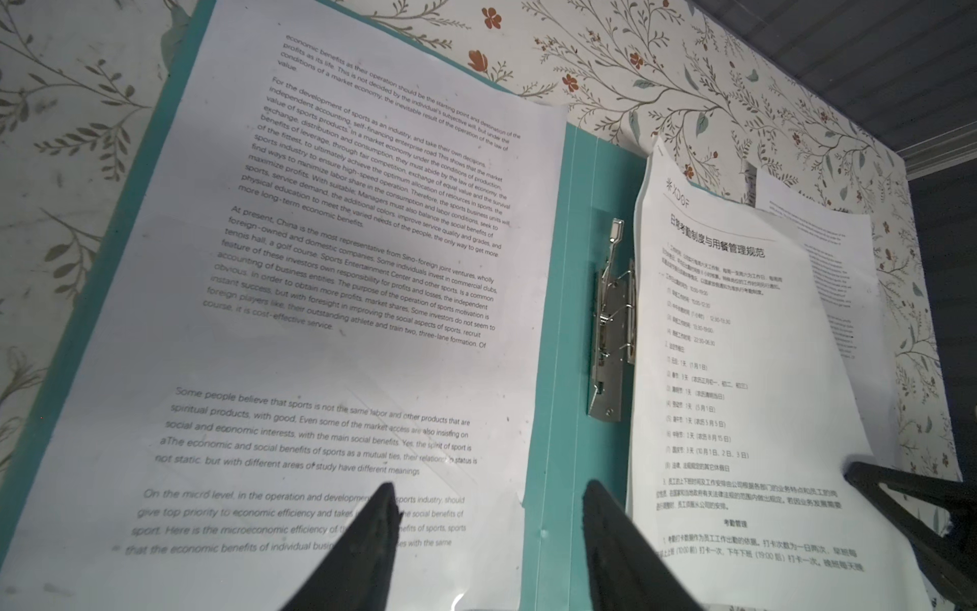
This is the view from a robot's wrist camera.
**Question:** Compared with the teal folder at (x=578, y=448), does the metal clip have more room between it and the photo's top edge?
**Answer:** No

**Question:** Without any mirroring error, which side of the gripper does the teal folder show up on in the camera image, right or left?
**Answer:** Right

